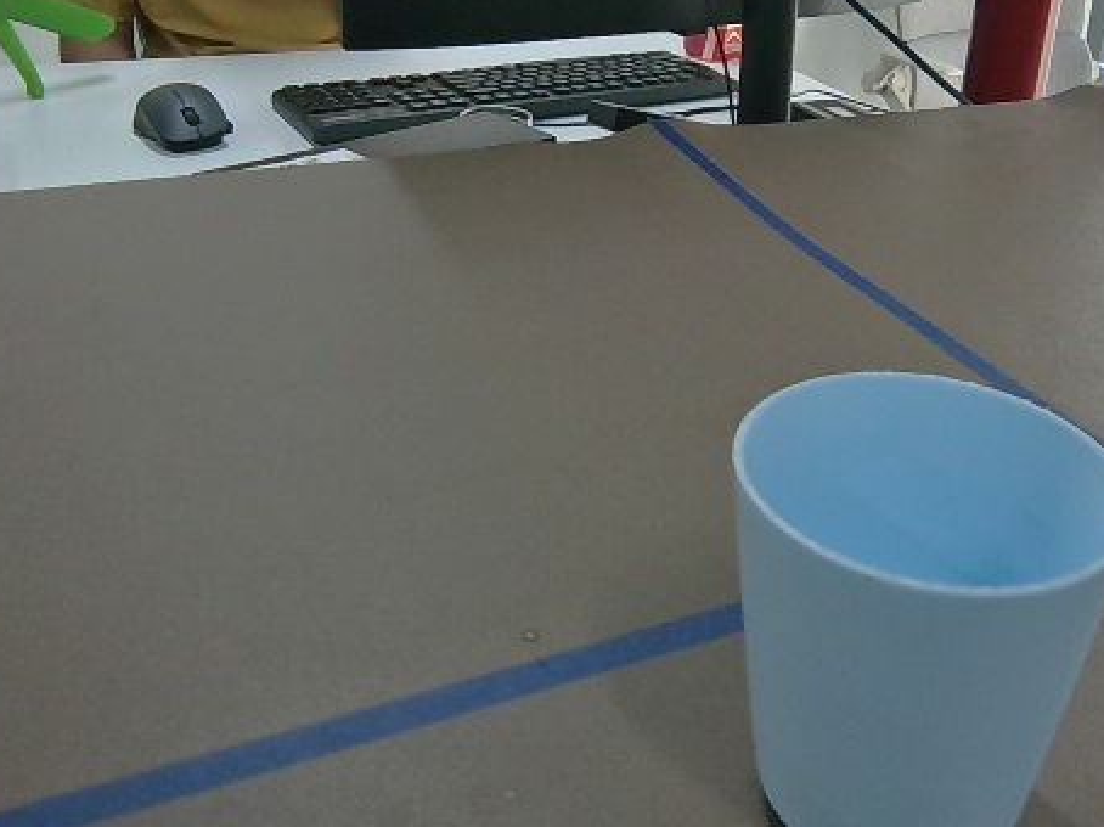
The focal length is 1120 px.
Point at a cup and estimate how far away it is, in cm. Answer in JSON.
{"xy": [934, 531], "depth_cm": 26.2}
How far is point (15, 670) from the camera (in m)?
0.27
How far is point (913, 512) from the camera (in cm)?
26.2
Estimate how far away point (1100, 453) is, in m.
0.23
